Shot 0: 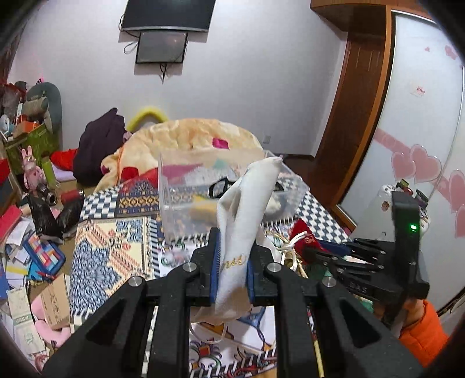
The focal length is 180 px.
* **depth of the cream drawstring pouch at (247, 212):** 0.3 ft
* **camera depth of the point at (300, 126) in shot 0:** 6.8 ft
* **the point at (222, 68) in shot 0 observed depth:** 4.4 ft
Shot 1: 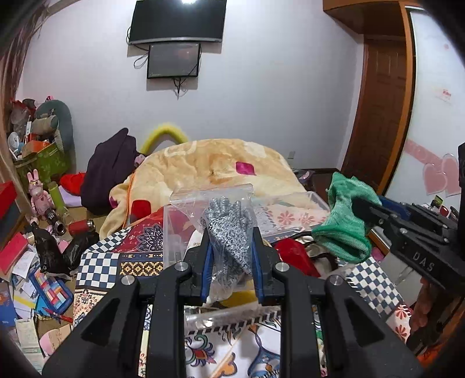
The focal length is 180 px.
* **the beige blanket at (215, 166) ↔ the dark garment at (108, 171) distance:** 1.5 ft
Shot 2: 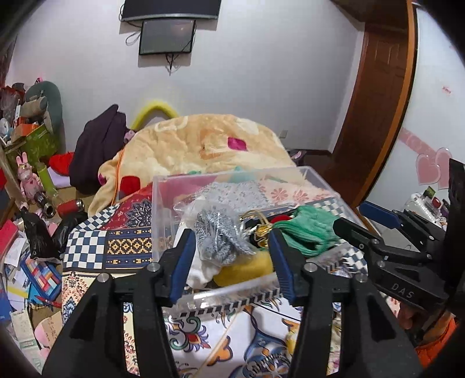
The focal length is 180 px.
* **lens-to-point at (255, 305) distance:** 0.6 ft
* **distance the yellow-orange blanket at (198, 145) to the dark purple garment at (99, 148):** 1.4 ft
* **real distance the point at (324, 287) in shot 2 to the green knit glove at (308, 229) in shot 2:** 0.4 ft
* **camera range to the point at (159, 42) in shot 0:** 3.1 ft
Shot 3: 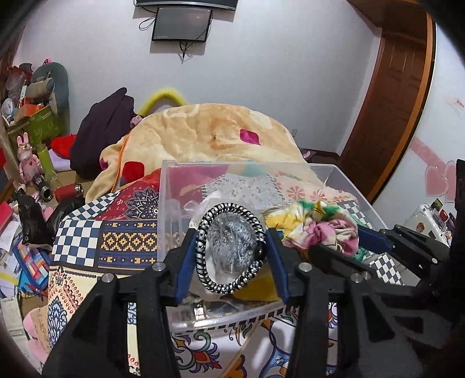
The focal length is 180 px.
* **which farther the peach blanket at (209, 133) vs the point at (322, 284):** the peach blanket at (209, 133)
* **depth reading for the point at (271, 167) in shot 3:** 0.8 ft
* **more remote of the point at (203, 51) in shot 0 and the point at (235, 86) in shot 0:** the point at (235, 86) in shot 0
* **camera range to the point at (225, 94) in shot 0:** 5.0 ft
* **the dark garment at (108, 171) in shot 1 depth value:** 2.0 ft
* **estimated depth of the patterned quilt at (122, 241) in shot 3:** 0.6 ft
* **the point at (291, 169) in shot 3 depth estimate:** 0.8 ft
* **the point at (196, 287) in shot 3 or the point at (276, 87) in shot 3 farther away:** the point at (276, 87) in shot 3
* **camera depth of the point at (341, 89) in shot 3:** 5.0 ft
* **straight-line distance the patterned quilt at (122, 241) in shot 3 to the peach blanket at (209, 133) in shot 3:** 1.8 ft
